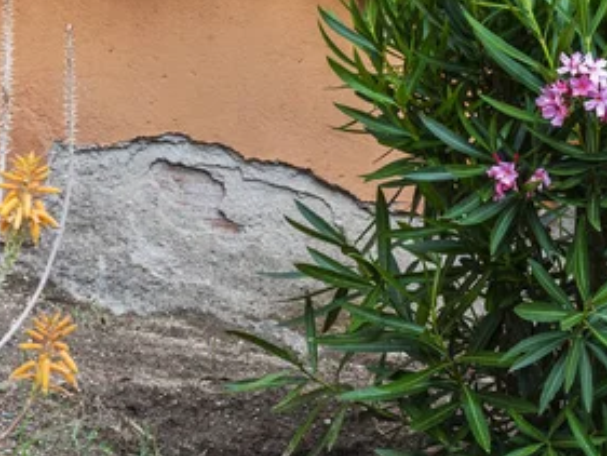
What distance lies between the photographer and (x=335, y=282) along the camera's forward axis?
3315 millimetres

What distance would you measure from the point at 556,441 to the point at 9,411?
129 centimetres

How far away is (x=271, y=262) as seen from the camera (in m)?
4.66

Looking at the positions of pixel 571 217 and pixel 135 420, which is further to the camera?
pixel 135 420

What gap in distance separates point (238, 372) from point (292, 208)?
0.65m

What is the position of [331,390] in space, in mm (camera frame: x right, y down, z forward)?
(63, 364, 3352)

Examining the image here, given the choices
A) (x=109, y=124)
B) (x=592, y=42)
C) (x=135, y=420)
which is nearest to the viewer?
(x=592, y=42)

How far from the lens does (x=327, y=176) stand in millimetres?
4676

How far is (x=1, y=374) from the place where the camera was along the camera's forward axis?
12.2ft

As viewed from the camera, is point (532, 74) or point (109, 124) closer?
point (532, 74)

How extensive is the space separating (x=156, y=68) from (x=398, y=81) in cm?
160

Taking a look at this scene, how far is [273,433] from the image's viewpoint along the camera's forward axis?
3921mm

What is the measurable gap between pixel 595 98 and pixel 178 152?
2.00 m

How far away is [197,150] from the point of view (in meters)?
4.64

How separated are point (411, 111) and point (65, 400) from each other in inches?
46.9

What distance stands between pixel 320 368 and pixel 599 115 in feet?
5.70

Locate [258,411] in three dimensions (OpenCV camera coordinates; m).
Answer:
(-0.12, 0.50, 4.03)

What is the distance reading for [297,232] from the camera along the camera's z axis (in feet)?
15.4

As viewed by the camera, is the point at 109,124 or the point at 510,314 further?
the point at 109,124

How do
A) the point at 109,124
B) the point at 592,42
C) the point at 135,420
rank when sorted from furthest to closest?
1. the point at 109,124
2. the point at 135,420
3. the point at 592,42

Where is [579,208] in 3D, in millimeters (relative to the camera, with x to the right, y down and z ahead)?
(577, -41, 3087)

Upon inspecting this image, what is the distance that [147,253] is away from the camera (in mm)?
4644

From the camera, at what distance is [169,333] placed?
4.51 m
